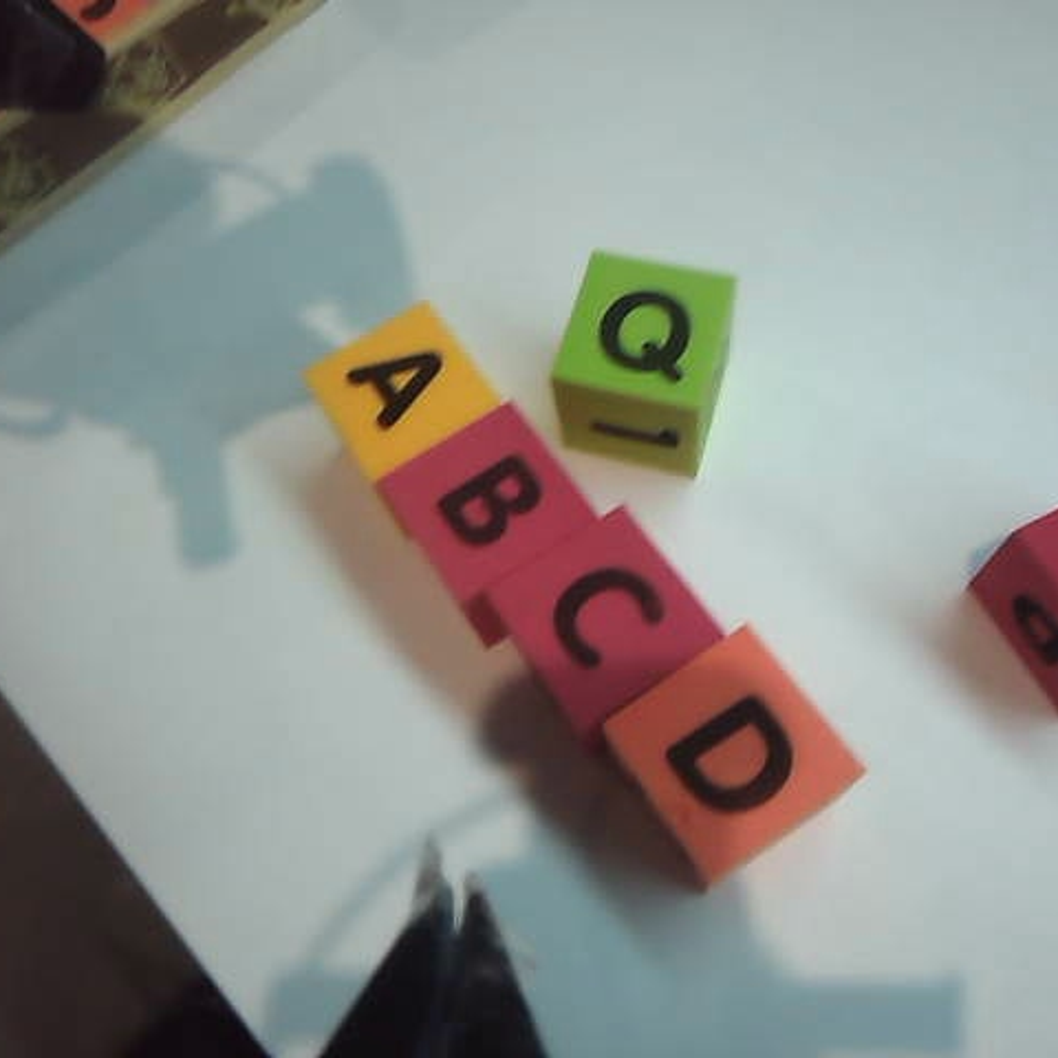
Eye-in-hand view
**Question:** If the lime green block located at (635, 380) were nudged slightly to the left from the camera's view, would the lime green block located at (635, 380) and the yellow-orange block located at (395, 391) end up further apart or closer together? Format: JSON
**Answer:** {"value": "closer together"}

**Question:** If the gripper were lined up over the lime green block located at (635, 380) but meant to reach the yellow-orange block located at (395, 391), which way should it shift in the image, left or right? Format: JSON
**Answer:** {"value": "left"}

